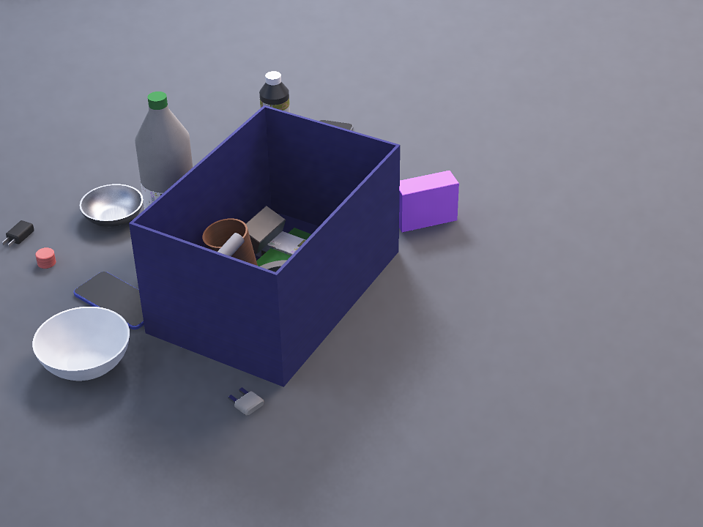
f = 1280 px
which of the plug at pixel (247, 402) and the charger at pixel (18, 233) does the camera see from farther away the charger
I'm checking: the surface at (301, 211) further than 1 m from the camera? Answer yes or no. yes
Which sits further from the lens, the phone at pixel (113, 297) or the surface at (417, 138)? the surface at (417, 138)
